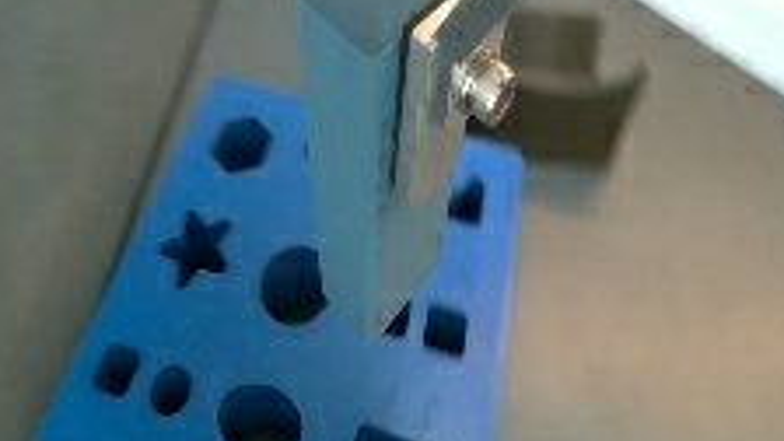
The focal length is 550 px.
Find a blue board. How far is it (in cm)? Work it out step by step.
Location: (215, 393)
Edge pixels: (127, 256), (499, 409)
Apparent size = sqrt((499 - 127)^2 + (409 - 256)^2) = 402 px
Physical size: about 22.6 cm
Distance = focal length * physical size / apparent size = 550 * 22.6 / 402 = 30.9 cm
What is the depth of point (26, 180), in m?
0.35
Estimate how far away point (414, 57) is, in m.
0.12
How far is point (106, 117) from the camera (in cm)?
41.7
